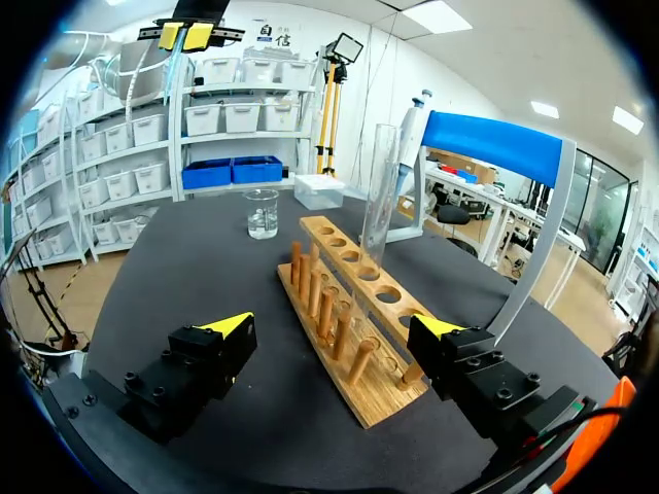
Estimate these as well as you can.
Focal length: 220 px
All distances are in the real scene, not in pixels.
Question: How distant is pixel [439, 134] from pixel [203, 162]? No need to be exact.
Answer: around 7 ft

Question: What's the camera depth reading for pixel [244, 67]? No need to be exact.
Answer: around 4 ft

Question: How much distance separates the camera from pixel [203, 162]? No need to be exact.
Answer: around 6 ft

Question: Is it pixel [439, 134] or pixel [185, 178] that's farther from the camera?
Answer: pixel [185, 178]

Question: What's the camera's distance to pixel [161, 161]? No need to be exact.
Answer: around 5 ft

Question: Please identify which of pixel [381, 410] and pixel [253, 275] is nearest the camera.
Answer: pixel [381, 410]

